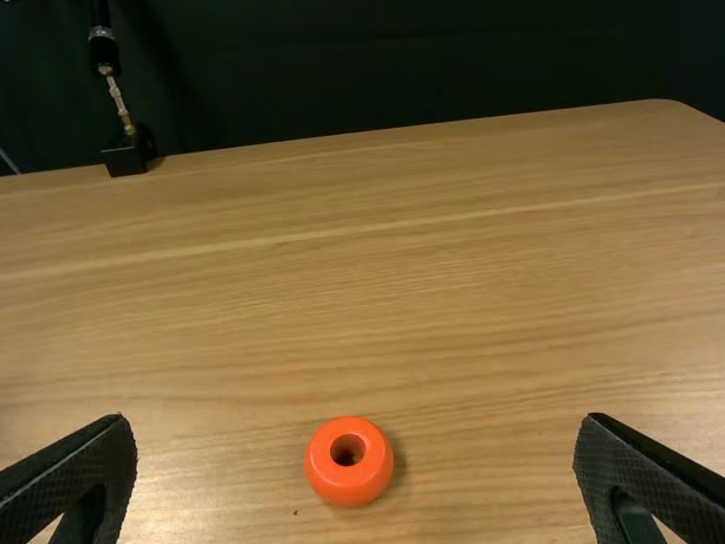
Between point (40, 465) and point (150, 4), the nearer to the camera turns out to be point (40, 465).
From the camera, point (357, 243) is more distant than point (289, 461) by 156 mm.
The z-distance from the camera to point (199, 52) is 619 mm.
The camera sees point (315, 183) at a depth of 491 mm.
